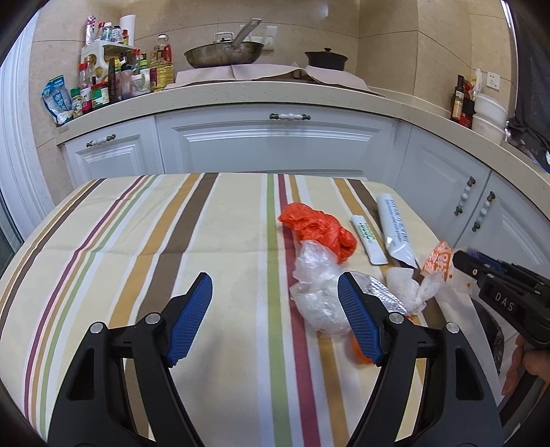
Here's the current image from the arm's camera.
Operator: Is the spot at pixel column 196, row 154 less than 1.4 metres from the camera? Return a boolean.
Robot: true
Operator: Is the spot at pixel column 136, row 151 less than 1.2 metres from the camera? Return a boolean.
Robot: true
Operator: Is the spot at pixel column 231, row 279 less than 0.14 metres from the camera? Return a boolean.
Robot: false
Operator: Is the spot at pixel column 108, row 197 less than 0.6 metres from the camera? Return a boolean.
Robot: true
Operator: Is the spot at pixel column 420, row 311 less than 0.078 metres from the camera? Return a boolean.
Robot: false
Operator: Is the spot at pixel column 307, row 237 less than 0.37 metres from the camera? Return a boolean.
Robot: true
